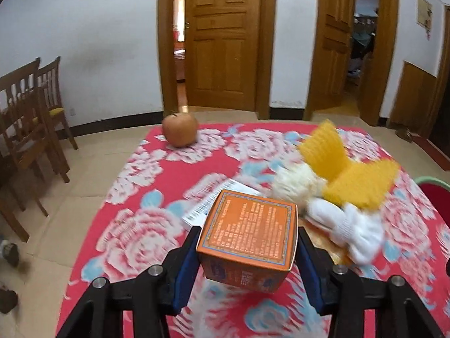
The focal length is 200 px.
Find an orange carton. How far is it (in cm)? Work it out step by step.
Position in the image: (250, 234)
Endpoints: (201, 231), (295, 252)
Apparent span = √((295 − 201)² + (252 − 231)²) = 96 px
Actual span ≈ 4.8 cm
Distance from the camera = focal length × actual span / apparent span = 200 × 4.8 / 96 = 10.0 cm
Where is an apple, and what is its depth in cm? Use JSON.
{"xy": [180, 130], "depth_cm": 33.8}
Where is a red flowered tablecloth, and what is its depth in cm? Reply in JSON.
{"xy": [147, 234], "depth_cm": 21.0}
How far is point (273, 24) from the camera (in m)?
1.324
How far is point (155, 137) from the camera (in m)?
0.399
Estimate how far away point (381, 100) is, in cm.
184.9
